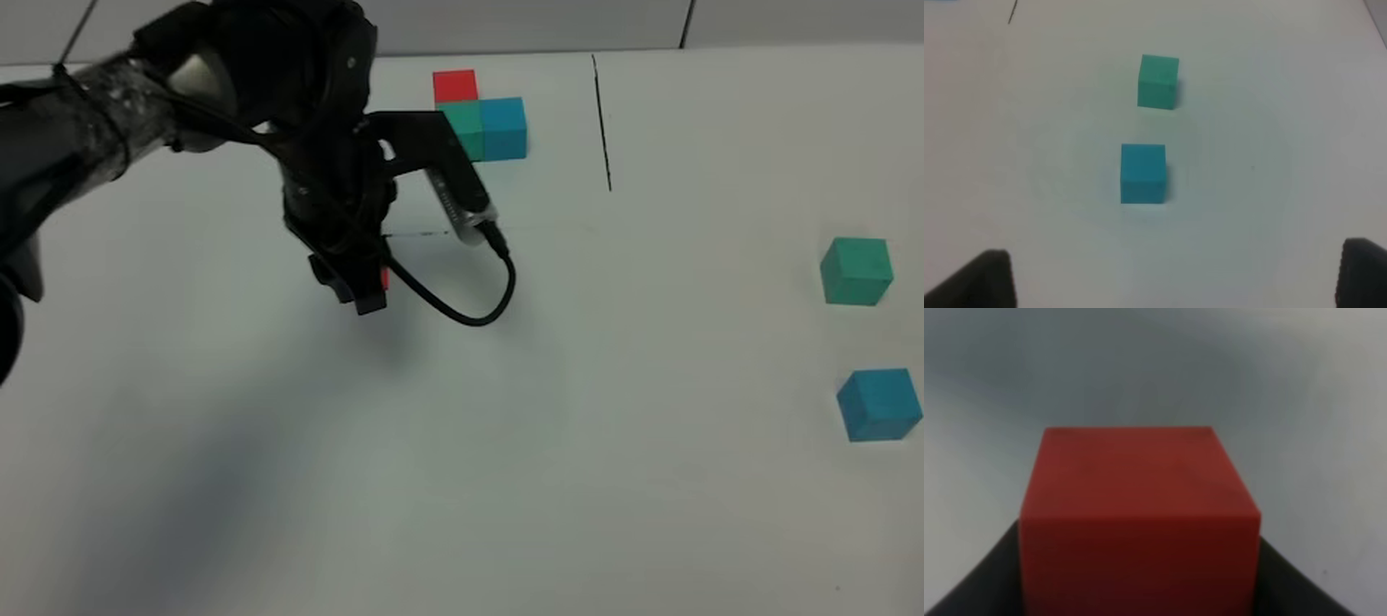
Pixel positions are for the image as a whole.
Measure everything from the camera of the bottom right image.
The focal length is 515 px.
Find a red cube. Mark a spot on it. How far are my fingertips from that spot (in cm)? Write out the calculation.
Where the fingertips would meet: at (1133, 540), depth ≈ 12.4 cm
Red cube: at (1139, 506), depth ≈ 8.8 cm
Forward = object depth - fingertip depth = 8.8 - 12.4 = -3.6 cm
Right of the fingertips ≈ 0.0 cm
Down from the fingertips ≈ -1.5 cm
Distance = sqrt(forward^2 + right^2 + down^2) = sqrt((-3.6)^2 + 0.0^2 + (-1.5)^2) = 3.9 cm
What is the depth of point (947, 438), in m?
0.193
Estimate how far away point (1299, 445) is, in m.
0.180
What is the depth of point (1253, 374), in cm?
17.1
